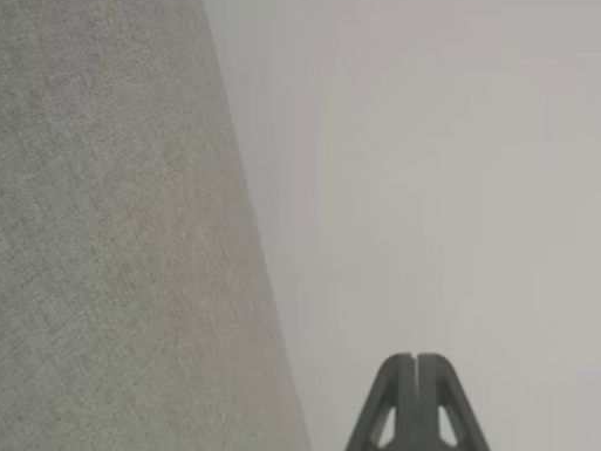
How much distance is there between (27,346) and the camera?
20.3 centimetres

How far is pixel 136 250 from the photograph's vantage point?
10.68 inches

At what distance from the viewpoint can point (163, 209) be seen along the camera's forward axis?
0.991ft

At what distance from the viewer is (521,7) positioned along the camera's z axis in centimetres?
46.8

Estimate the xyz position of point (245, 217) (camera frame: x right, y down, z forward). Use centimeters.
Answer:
(-3.6, -0.5, 42.4)

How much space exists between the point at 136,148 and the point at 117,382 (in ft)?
0.35

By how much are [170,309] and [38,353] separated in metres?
0.09

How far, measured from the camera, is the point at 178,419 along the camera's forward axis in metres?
0.28

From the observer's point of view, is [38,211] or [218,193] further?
[218,193]

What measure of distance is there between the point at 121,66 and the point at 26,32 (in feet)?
0.19

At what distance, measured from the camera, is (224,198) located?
1.261ft

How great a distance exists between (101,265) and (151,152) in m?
0.07

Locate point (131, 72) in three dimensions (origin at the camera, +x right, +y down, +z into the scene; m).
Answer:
(-0.073, -0.068, 0.293)

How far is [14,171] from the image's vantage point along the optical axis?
8.33 inches

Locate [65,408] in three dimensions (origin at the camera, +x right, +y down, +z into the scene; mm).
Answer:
(-82, 65, 213)

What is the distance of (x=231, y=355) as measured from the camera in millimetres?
356

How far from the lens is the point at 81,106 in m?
0.25

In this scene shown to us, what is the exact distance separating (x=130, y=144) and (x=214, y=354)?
0.12 metres

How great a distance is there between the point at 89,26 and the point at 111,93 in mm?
26
